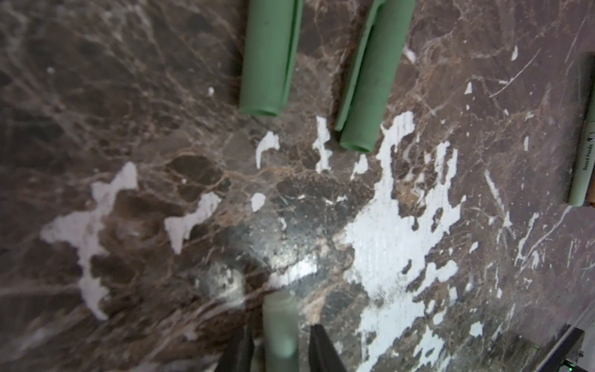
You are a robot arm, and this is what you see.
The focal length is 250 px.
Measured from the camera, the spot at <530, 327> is 0.301 m away.
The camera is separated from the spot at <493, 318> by 0.235 m.
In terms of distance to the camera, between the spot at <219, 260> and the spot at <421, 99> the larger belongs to the spot at <421, 99>.
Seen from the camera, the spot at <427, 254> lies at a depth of 0.157 m.
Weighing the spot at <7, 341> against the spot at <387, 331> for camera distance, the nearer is the spot at <7, 341>.
